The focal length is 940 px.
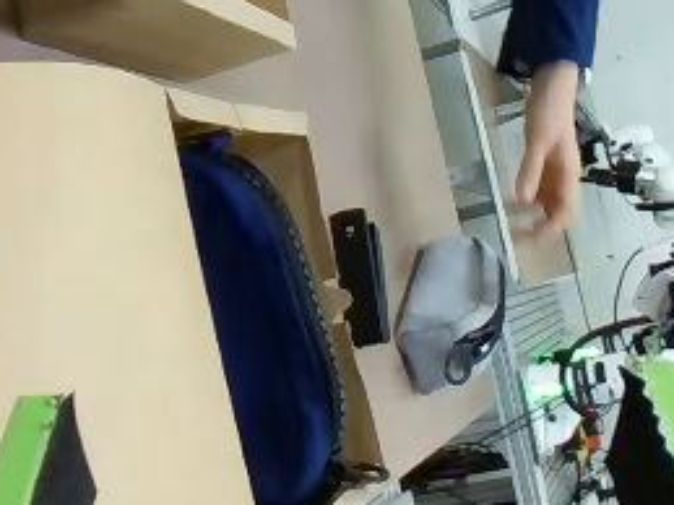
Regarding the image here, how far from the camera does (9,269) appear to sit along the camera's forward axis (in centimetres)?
31.4

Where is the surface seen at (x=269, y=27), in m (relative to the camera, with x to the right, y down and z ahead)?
(-0.041, -0.138, 0.567)

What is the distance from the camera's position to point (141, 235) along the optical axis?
39.2 cm

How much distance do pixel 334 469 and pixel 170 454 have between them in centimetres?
17.6

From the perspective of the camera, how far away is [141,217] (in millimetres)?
395

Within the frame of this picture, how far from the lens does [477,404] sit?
1.201m

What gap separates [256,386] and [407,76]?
0.787m

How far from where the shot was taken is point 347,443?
60.5cm

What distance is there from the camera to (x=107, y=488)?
33.3cm

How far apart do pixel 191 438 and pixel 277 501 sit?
0.139 meters

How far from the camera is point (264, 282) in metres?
0.510

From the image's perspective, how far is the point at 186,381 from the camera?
0.398 m

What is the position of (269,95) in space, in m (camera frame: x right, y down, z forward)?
(-0.056, -0.131, 0.776)

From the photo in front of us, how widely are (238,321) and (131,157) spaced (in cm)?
14.4

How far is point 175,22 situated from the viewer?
499mm

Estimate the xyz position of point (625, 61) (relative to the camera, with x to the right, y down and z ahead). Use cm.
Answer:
(121.3, -78.1, 376.6)
